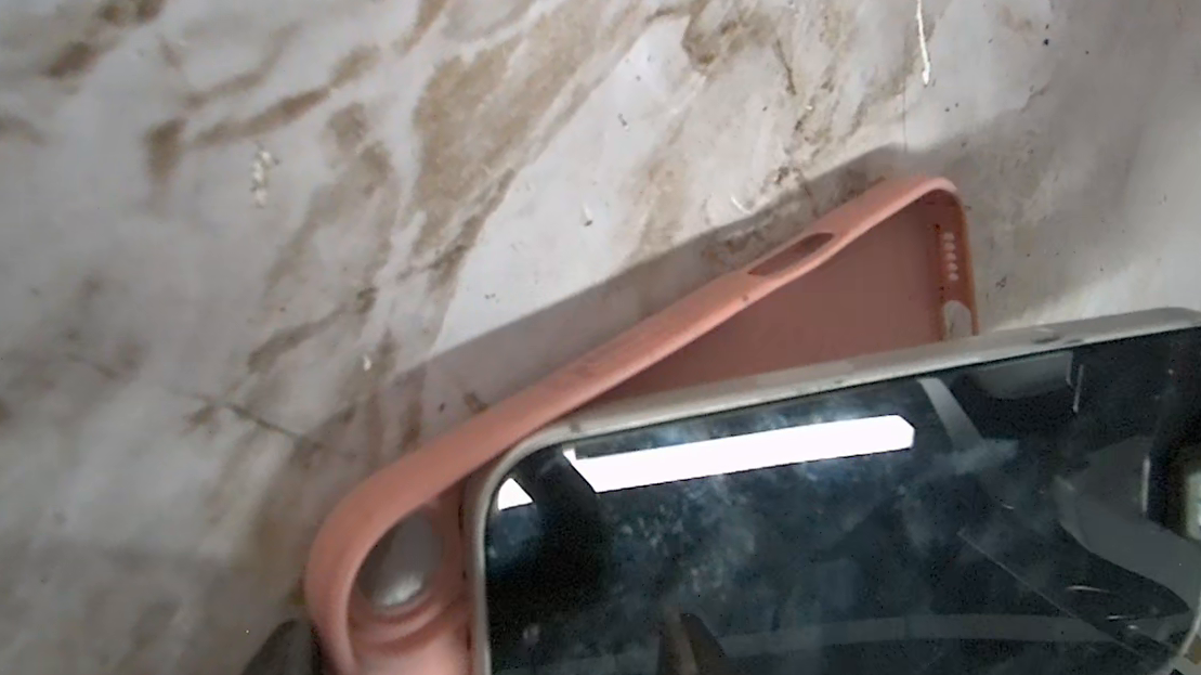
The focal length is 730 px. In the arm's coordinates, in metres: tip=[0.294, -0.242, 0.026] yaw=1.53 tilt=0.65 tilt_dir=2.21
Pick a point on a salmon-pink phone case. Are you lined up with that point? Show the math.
Salmon-pink phone case: pixel (391, 650)
Where the gripper would land, going straight down: (467, 648)
Offset right in the image ≈ -0.008 m
Offset up in the image ≈ 0.000 m
Image right, in the arm's axes = (cos(yaw), sin(yaw)) = (cos(1.53), sin(1.53)) = (0.041, 0.999)
Image up, in the arm's axes = (-sin(yaw), cos(yaw)) = (-0.999, 0.041)
Move = offset right * image right + offset up * image up = -0.008 * (0.041, 0.999) + 0.000 * (-0.999, 0.041) = (0.000, -0.008) m
Target = tip + move = (0.294, -0.242) + (0.000, -0.008) = (0.294, -0.250) m
Distance to move = sqrt(0.000^2 + (-0.008)^2) = 0.008 m
Lined up (within 0.02 m)? 0.008 < 0.02, so yes
